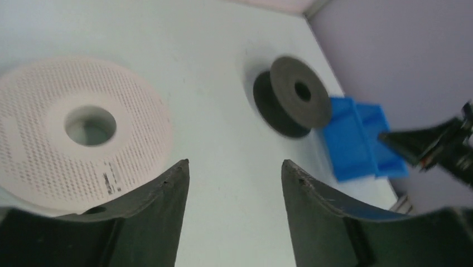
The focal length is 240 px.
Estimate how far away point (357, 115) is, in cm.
57.4
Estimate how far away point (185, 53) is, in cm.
50.1
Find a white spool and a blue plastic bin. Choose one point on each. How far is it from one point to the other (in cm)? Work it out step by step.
White spool: at (86, 132), depth: about 34.1 cm
Blue plastic bin: at (362, 158), depth: about 55.8 cm
Offset in the image plane: about 51.1 cm
Depth offset = 55.8 - 34.1 = 21.7 cm
Total distance = sqrt(offset in the image plane^2 + depth offset^2) = sqrt(51.1^2 + 21.7^2) = 55.5 cm
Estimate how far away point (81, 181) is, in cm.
26.1
